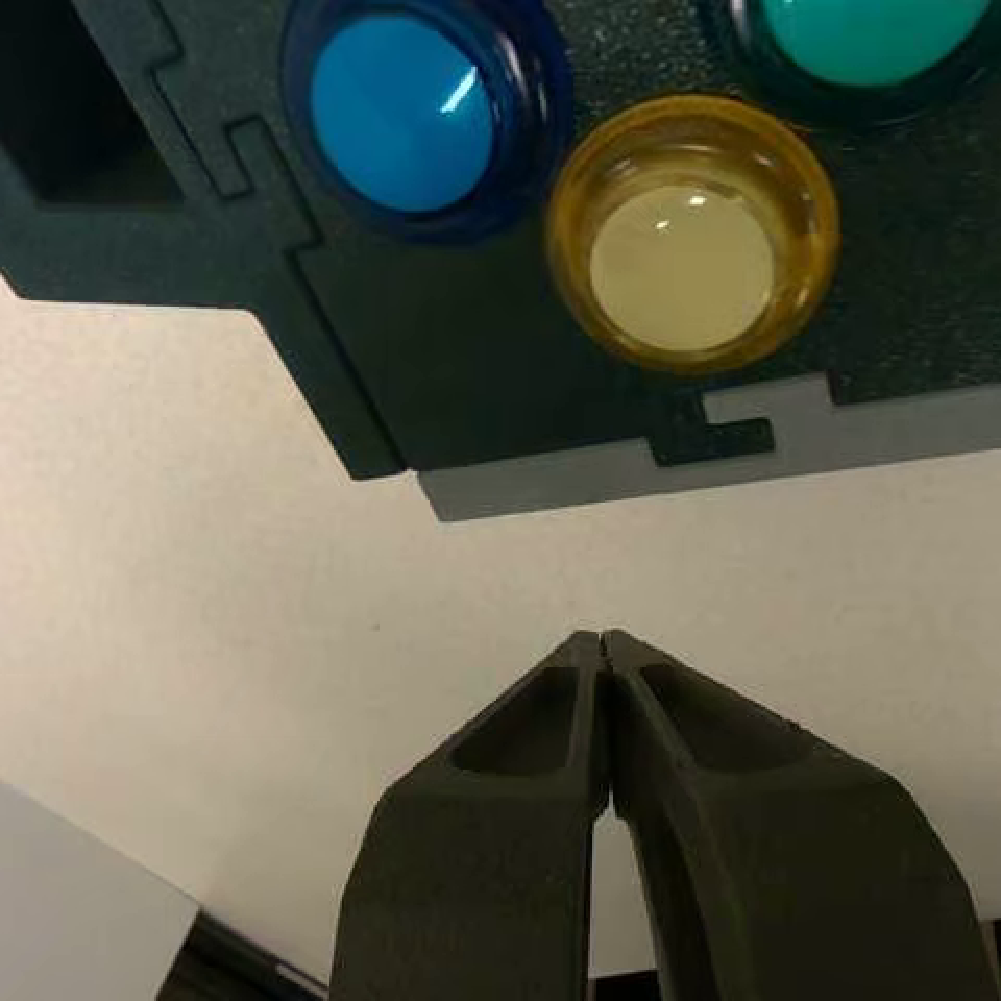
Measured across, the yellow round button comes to 33mm.
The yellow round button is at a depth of 101mm.
